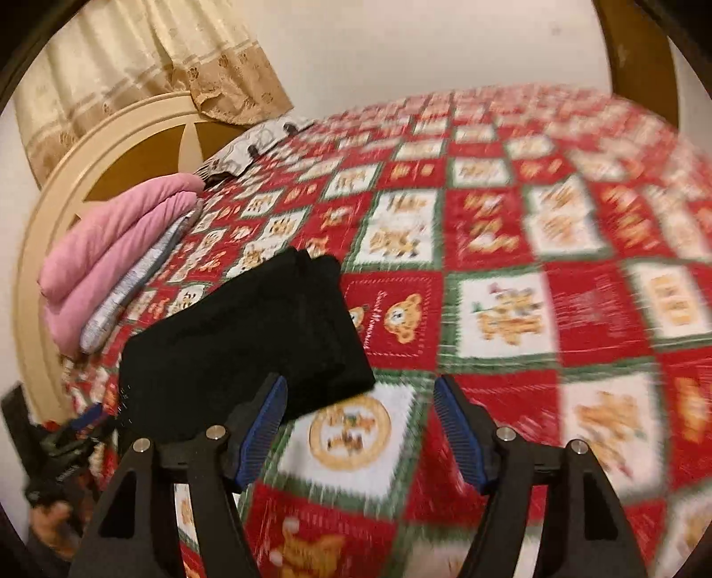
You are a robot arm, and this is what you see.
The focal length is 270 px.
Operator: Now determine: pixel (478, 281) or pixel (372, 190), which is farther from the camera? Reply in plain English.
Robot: Of the two, pixel (478, 281) and pixel (372, 190), the farther is pixel (372, 190).
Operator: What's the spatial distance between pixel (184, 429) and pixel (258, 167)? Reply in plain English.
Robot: The distance of pixel (184, 429) from pixel (258, 167) is about 0.803 metres.
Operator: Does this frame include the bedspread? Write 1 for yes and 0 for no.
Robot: 1
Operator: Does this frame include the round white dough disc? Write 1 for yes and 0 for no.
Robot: 0
